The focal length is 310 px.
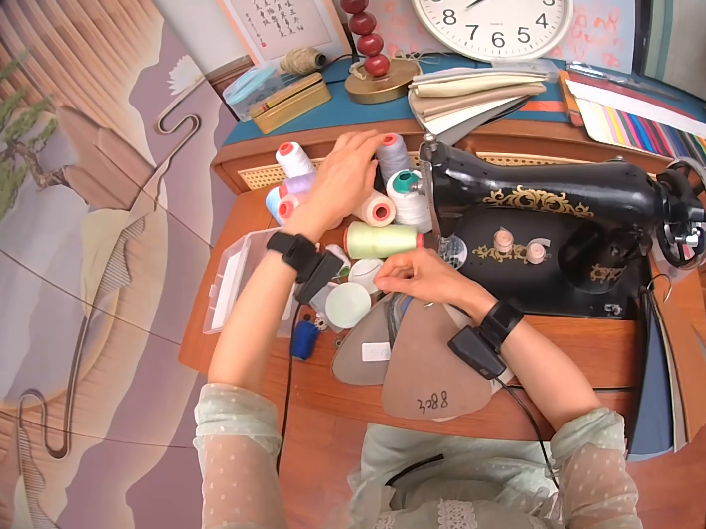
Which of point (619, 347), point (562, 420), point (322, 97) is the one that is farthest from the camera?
point (322, 97)

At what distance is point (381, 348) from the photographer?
1.306 feet

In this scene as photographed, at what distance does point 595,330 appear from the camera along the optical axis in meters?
0.304

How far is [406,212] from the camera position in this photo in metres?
0.423

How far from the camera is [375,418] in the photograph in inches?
14.12

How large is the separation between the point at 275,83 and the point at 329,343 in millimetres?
645

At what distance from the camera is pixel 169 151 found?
2.785 ft

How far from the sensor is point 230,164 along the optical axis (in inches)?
25.29

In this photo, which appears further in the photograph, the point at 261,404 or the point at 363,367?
the point at 363,367

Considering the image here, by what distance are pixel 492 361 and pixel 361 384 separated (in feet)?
0.571

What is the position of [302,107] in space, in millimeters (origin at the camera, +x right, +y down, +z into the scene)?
(-106, -317, 557)

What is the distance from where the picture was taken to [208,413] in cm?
22.9

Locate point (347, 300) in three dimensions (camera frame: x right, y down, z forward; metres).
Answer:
(-0.008, 0.049, 0.417)

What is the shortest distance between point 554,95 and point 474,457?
2.333ft

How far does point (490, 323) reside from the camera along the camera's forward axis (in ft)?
1.034

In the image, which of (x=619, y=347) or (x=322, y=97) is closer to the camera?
(x=619, y=347)

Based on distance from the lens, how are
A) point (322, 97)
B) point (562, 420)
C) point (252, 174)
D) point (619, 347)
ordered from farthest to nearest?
point (252, 174), point (322, 97), point (619, 347), point (562, 420)

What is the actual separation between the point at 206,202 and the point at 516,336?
1108mm

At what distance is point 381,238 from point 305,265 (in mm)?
134

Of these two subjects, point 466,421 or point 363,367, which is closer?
point 466,421

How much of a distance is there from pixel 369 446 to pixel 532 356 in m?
0.433

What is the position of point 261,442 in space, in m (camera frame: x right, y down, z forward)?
(-0.084, 0.154, 0.227)

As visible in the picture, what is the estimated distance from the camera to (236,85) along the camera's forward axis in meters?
0.609
